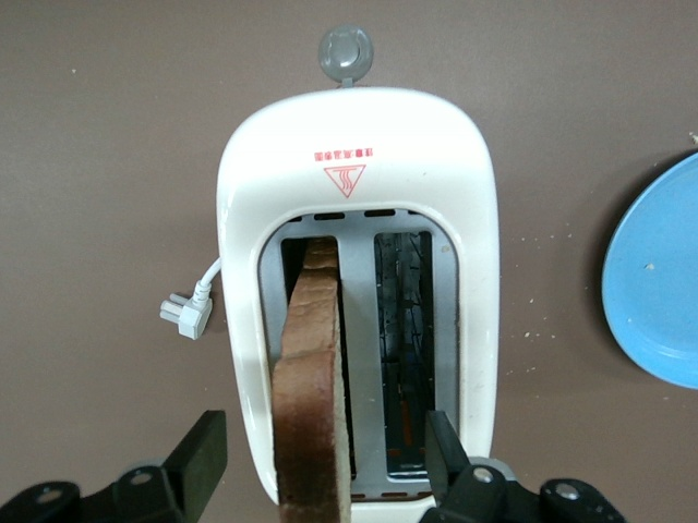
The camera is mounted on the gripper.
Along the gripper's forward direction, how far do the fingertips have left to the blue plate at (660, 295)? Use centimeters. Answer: 17.9 cm.
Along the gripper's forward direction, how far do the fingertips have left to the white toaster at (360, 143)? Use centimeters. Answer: 1.7 cm.
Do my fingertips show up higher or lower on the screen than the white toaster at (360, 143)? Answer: Lower.
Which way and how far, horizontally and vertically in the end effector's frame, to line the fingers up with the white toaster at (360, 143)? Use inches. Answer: Right: 0.5 in / up: 4.4 in.
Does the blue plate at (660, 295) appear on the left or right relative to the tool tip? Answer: Right.
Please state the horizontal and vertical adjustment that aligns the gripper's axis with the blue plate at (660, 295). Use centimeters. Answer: Right: 26.0 cm / up: 2.3 cm.
